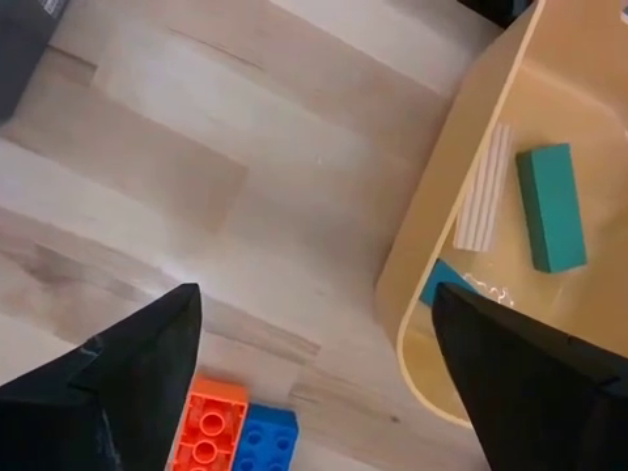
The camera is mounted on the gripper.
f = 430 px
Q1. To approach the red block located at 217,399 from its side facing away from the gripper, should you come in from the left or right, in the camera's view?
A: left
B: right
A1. A

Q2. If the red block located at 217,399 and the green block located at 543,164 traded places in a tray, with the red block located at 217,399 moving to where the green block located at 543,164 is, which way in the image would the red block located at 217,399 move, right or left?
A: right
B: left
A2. A

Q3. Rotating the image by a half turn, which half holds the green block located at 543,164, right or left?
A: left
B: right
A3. A

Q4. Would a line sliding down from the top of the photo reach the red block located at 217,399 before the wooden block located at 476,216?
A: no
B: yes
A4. A

